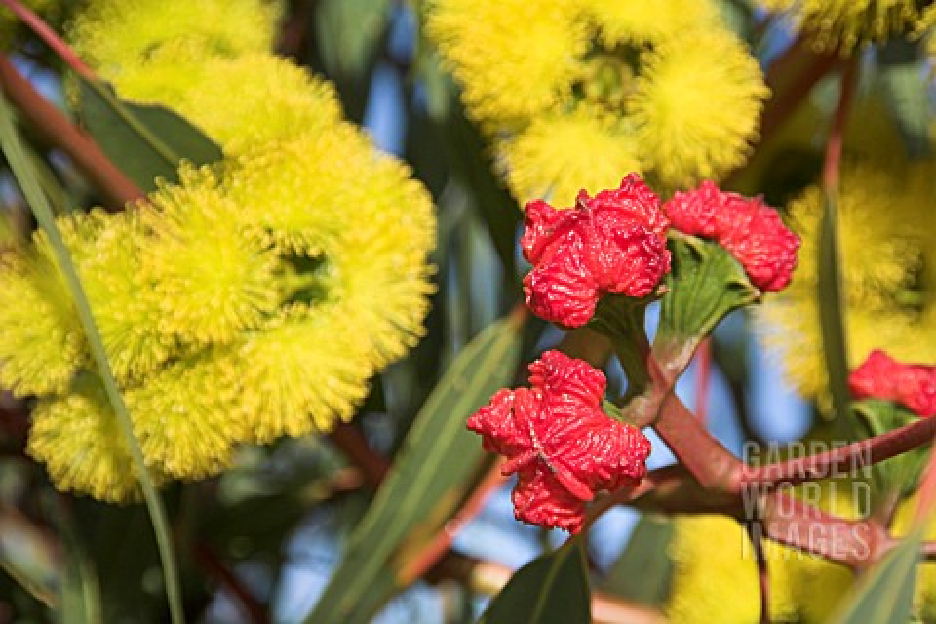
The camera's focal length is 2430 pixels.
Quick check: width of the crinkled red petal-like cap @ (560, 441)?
Approximately 26 mm.
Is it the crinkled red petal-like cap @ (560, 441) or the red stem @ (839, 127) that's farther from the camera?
The red stem.
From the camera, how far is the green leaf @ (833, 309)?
Approximately 468 mm.
